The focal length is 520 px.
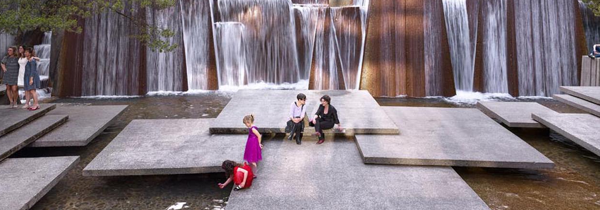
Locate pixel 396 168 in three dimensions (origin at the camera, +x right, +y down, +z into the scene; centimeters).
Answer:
(130, 86, 704)

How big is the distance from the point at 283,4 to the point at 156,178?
1074cm

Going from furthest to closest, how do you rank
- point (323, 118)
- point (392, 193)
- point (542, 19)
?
point (542, 19) > point (323, 118) > point (392, 193)

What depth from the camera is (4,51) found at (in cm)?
1594

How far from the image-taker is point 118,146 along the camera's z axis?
7986 millimetres

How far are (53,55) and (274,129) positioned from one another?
1011cm

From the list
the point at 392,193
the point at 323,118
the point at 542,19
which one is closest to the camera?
the point at 392,193

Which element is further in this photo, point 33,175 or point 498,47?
point 498,47

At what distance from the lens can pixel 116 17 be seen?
1569 cm

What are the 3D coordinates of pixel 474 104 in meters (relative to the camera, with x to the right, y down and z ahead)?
(4.62, -0.02, 13.78)

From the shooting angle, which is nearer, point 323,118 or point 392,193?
point 392,193

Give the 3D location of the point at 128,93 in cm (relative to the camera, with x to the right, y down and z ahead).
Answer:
(-507, -35, 1555)

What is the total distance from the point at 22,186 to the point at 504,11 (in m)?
14.1

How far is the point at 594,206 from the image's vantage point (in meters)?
6.34

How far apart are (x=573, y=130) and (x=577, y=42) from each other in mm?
8586

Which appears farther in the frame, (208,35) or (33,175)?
(208,35)

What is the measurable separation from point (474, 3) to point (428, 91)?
3253 millimetres

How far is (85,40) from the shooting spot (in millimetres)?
15510

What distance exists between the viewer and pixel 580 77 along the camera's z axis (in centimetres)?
1506

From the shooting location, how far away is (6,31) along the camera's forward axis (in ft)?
33.9

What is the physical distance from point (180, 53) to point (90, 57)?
258 centimetres

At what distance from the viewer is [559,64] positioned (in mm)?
15676

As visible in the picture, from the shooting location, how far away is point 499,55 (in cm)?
1586
